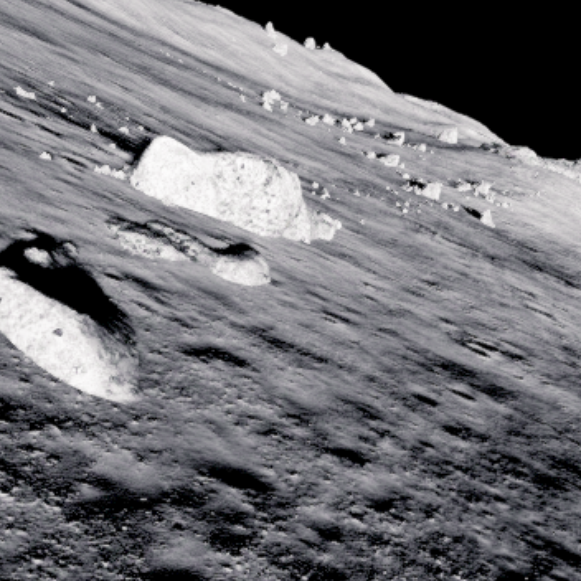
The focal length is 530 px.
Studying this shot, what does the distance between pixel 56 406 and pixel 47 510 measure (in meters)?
1.75

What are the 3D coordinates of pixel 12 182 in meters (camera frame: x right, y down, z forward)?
(-6.55, -2.45, 12.62)

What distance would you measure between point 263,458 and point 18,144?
12.5m

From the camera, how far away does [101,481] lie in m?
5.74

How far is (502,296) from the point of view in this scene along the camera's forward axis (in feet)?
87.3

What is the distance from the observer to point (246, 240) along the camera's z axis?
1693 centimetres

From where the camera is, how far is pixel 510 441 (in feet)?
39.4

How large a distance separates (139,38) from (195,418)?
69.8 m

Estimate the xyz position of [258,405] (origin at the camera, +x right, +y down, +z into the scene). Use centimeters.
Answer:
(-55, 196, 865)

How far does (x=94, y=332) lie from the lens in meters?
7.69

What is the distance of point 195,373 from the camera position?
870cm

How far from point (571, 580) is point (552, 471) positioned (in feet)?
12.6

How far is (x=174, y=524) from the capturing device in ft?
18.4

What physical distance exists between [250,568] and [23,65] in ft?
86.7

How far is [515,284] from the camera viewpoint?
30.6m

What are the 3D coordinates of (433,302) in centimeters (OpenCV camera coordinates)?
(545, 63, 2074)

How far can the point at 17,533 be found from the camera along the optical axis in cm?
467

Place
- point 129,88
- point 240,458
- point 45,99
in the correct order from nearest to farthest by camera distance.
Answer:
point 240,458, point 45,99, point 129,88

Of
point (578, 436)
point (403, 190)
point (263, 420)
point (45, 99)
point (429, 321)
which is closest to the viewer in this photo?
point (263, 420)

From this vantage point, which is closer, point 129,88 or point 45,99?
point 45,99

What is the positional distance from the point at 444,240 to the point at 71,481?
31414 mm

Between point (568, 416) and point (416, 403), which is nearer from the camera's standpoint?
point (416, 403)

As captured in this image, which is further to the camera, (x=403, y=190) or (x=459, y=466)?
(x=403, y=190)
